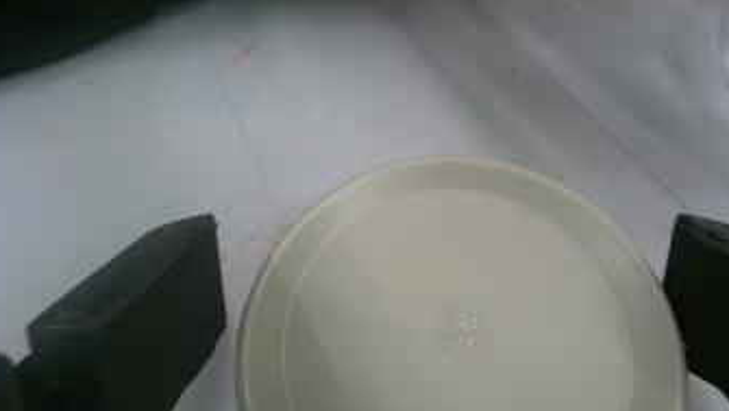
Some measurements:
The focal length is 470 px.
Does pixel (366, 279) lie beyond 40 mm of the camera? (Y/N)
Y
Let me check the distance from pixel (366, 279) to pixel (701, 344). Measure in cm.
About 6 cm.
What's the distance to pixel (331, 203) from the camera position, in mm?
I'd estimate 103 mm.
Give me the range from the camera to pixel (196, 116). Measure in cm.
Roughly 15 cm from the viewpoint.
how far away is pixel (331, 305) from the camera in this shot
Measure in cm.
Maybe 9 cm.
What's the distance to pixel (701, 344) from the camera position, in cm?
Maybe 7 cm.
